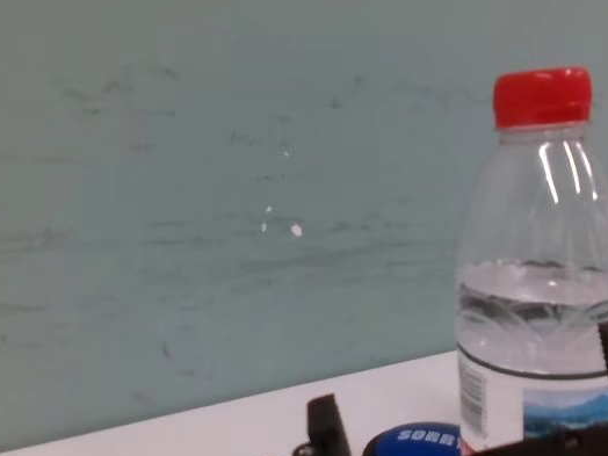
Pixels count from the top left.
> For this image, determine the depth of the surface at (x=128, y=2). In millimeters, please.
453 millimeters
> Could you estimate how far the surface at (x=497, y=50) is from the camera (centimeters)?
57.6 centimeters
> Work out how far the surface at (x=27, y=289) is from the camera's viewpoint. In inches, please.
17.9 inches
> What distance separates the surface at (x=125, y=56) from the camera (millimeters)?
457 millimeters
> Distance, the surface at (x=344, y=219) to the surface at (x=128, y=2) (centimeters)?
21.6 centimeters
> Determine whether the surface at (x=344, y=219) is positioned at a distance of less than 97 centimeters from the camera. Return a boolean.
true
